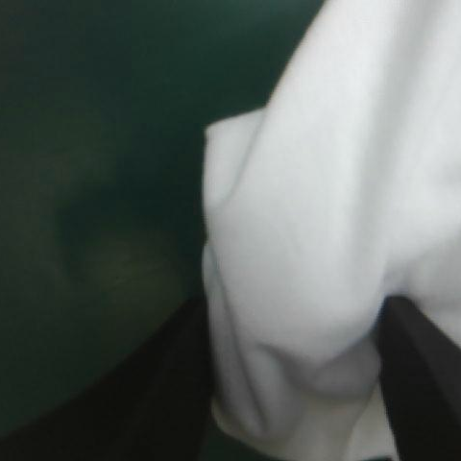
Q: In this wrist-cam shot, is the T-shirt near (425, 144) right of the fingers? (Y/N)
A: Y
